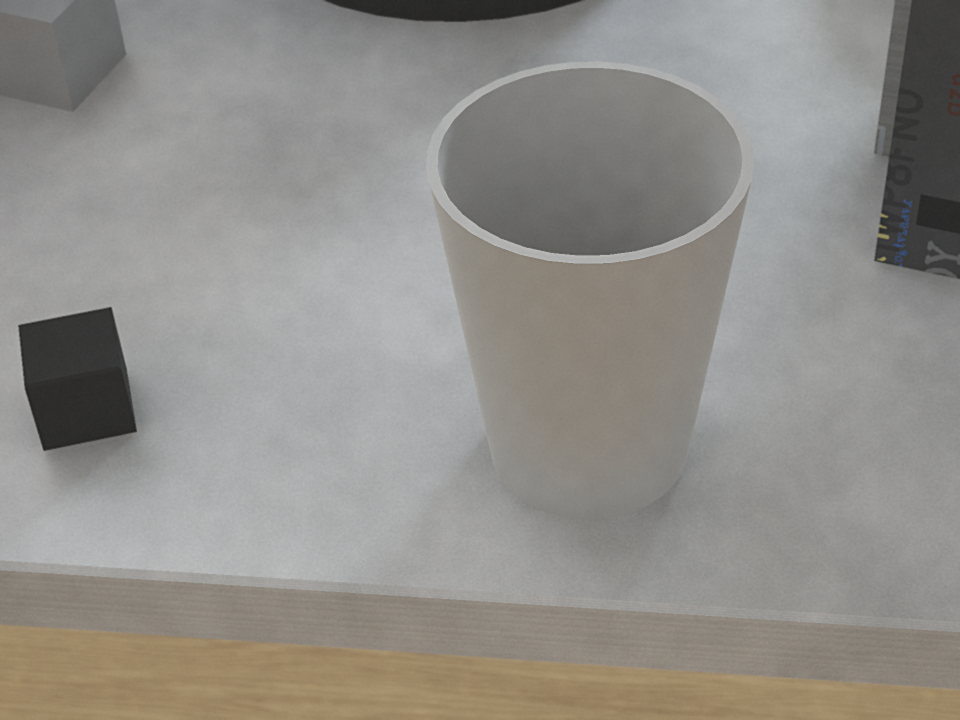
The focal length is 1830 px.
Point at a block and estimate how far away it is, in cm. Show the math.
Location: (76, 378)
Edge pixels: (63, 316), (88, 441)
Size in the image = √((88 − 63)² + (441 − 316)²) = 127 px
True size ≈ 3.9 cm
Depth = focal length × true size ÷ size in the image = 1830 × 3.9 ÷ 127 = 56.2 cm
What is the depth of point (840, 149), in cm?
64.9
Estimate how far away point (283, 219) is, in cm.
63.3
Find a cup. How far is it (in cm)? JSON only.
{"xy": [590, 325], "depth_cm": 46.2}
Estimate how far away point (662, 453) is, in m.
0.516
